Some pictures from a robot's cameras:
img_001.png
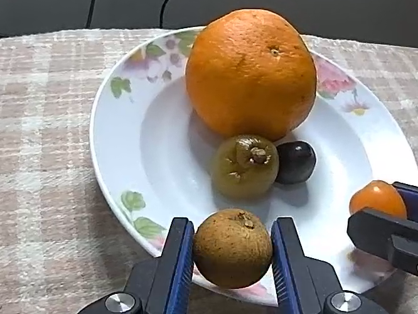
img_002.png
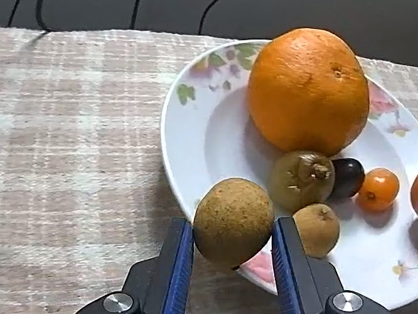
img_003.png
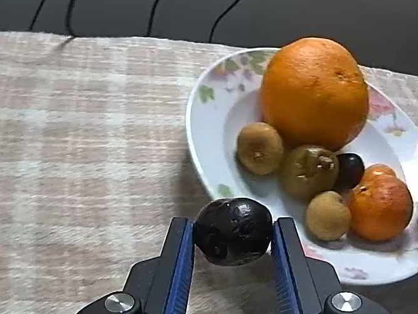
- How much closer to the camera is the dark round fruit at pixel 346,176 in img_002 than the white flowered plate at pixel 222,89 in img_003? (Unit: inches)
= 1.2
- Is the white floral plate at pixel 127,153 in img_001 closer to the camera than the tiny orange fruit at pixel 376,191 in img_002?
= yes
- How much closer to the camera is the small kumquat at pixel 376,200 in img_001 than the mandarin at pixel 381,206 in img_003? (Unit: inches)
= 1.7
